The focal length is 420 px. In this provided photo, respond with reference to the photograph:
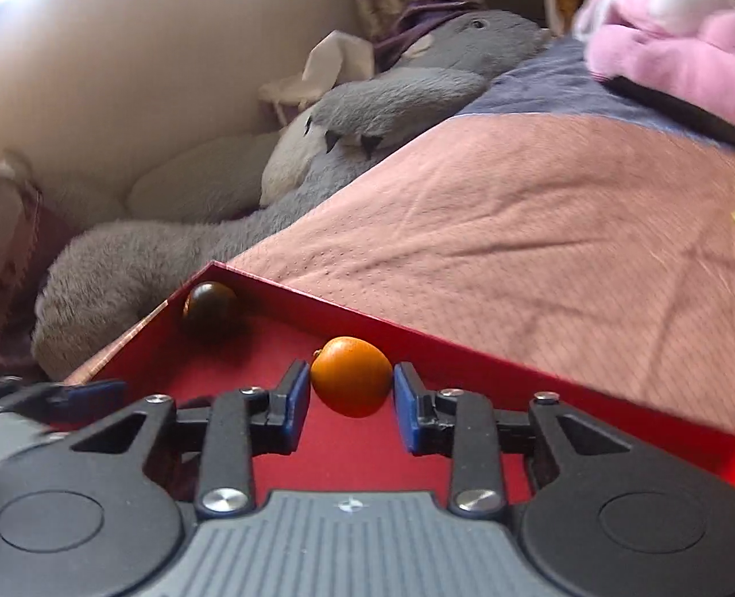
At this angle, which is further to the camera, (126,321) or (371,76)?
(371,76)

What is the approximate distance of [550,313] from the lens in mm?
244

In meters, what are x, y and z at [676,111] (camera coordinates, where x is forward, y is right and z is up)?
(0.345, 0.340, 0.197)

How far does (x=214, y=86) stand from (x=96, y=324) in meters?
0.789

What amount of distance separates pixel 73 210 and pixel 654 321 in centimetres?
93.3

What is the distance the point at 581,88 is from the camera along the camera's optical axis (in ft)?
1.524

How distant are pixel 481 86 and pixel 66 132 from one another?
3.195ft

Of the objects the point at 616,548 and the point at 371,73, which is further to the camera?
the point at 371,73

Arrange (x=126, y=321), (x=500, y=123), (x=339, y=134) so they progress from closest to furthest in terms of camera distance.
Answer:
(x=500, y=123) < (x=126, y=321) < (x=339, y=134)

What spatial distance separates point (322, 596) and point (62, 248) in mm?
862

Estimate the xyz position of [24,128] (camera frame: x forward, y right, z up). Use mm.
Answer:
(708, -805, 386)

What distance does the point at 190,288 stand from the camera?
0.272 metres

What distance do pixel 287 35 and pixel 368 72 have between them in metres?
0.324

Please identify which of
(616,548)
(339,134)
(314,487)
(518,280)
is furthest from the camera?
(339,134)

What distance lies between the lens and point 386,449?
20.5 cm

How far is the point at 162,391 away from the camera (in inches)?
9.82

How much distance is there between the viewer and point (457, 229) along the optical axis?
1.002 ft

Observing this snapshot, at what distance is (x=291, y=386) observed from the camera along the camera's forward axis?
111 mm

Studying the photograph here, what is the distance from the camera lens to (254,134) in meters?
1.180

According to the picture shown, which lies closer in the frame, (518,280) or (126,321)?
(518,280)

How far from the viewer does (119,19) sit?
76.4cm

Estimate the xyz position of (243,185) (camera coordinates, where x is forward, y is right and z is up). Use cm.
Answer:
(92.5, -28.3, 25.5)

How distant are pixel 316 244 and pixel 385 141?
46.7 cm
